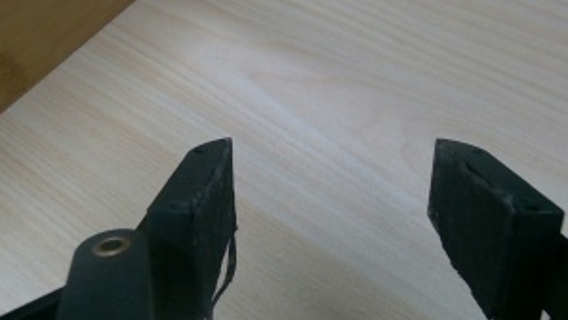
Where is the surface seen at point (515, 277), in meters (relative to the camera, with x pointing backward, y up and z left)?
(-0.071, -0.020, -0.040)

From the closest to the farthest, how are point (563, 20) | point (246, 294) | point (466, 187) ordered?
point (466, 187)
point (246, 294)
point (563, 20)

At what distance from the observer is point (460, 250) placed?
0.086 m

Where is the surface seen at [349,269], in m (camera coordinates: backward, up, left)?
(-0.153, -0.040, -0.024)

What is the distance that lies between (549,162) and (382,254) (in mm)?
83

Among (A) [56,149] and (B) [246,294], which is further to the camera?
(A) [56,149]

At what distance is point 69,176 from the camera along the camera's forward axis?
17.6 centimetres

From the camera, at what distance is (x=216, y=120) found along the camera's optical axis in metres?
0.186

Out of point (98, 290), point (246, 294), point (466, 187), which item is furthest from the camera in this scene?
point (246, 294)

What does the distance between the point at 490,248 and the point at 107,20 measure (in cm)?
21.1

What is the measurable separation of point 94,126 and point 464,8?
0.636 ft

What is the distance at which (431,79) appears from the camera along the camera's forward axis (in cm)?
19.2

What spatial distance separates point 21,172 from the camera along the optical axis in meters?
0.177

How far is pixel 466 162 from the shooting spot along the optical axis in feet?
0.279

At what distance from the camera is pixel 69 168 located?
0.177m

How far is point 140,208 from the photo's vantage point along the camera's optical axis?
0.549 ft

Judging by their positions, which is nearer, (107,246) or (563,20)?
(107,246)

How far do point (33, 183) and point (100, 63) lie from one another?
0.066 meters

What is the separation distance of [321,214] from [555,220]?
10.1 cm

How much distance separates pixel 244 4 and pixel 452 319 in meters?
0.177

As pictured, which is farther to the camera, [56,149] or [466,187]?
[56,149]

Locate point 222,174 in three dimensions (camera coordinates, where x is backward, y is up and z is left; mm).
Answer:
(-86, -3, 13)

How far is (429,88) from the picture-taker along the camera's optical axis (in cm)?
19.0
